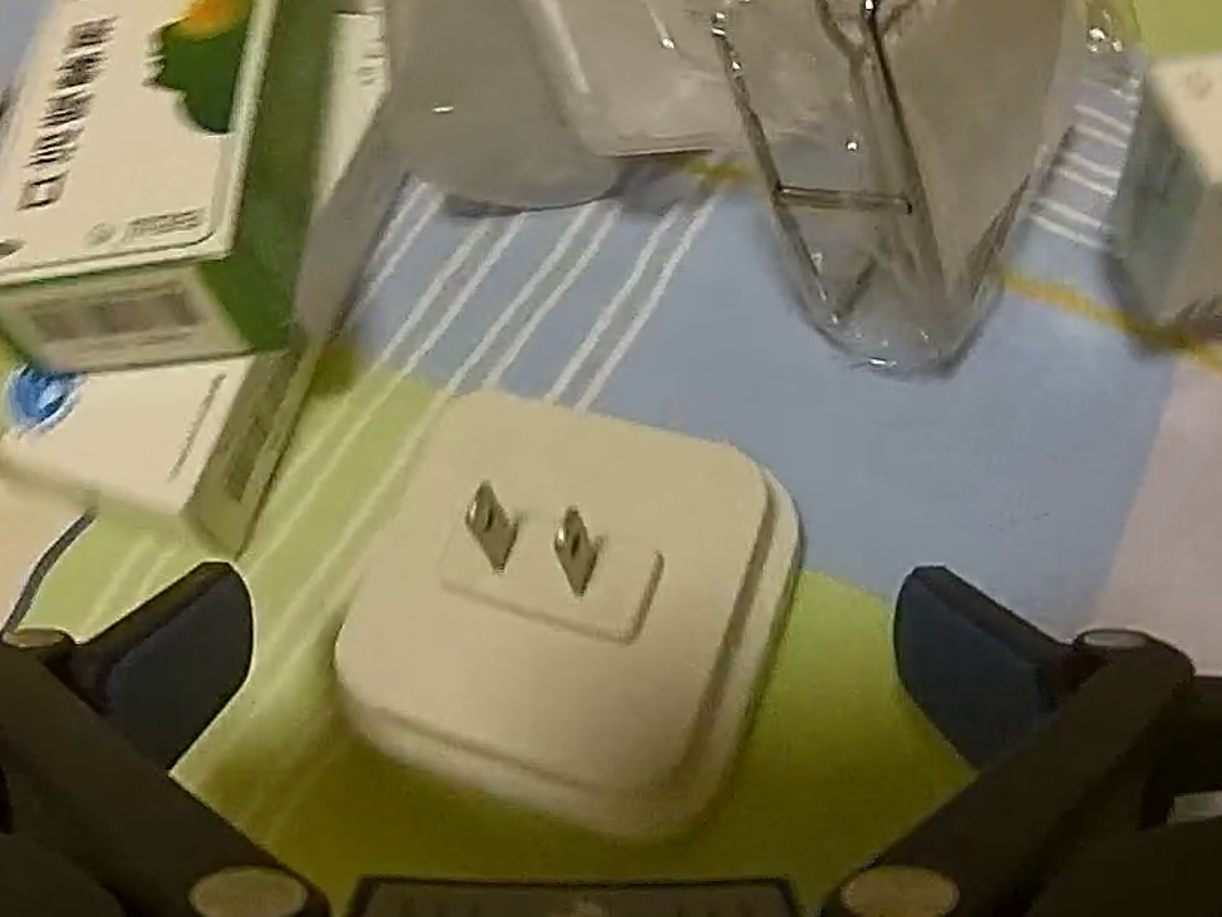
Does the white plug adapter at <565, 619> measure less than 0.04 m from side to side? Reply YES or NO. NO
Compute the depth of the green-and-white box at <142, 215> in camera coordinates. The depth is 17.4 cm.
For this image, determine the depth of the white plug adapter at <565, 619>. Somewhere near 15.1 cm.
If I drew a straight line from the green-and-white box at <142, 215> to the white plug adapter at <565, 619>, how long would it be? Around 9.5 cm.
